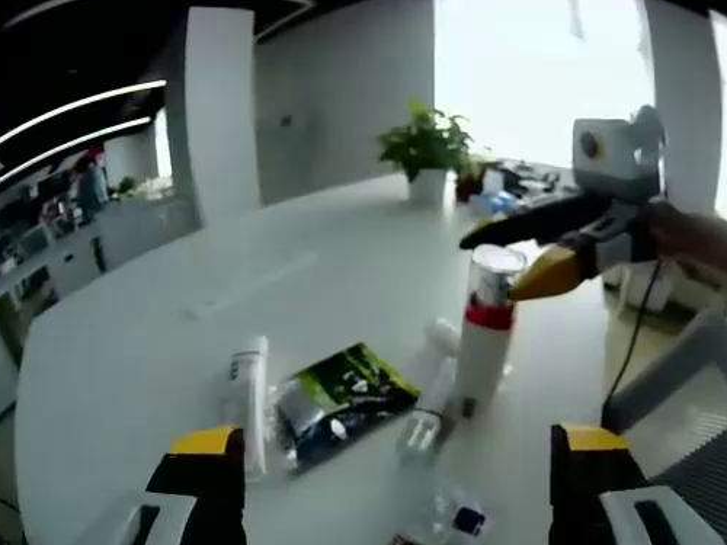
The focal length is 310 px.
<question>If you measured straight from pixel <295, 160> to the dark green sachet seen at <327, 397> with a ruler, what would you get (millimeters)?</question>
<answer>3047 mm</answer>
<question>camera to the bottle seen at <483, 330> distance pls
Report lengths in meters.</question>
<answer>0.207 m</answer>
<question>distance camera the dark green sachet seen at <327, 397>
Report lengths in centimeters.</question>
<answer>29.8 cm</answer>
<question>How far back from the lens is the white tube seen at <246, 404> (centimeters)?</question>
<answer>26.8 cm</answer>
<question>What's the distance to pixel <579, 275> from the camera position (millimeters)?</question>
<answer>172 mm</answer>
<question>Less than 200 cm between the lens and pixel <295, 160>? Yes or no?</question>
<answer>No</answer>
